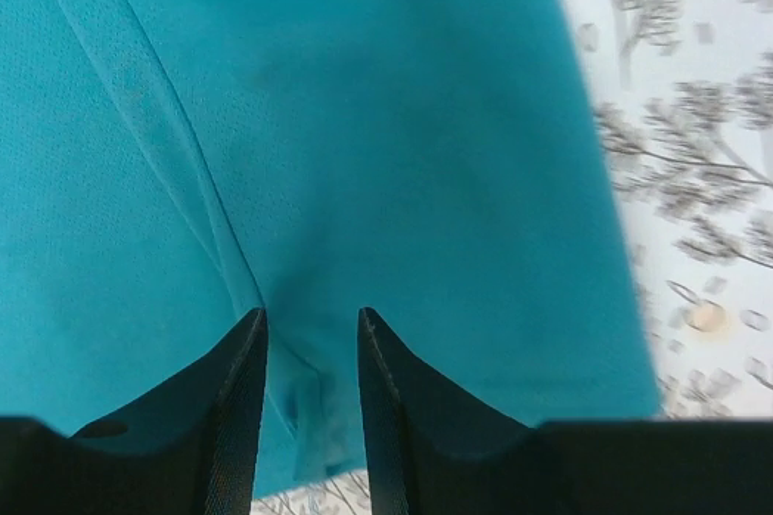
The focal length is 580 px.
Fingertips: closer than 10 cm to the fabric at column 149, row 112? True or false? True.
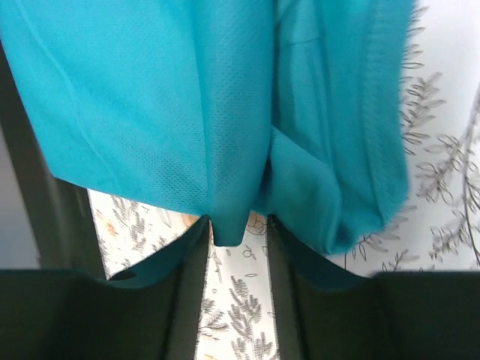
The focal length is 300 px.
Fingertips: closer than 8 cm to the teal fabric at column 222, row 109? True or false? True.
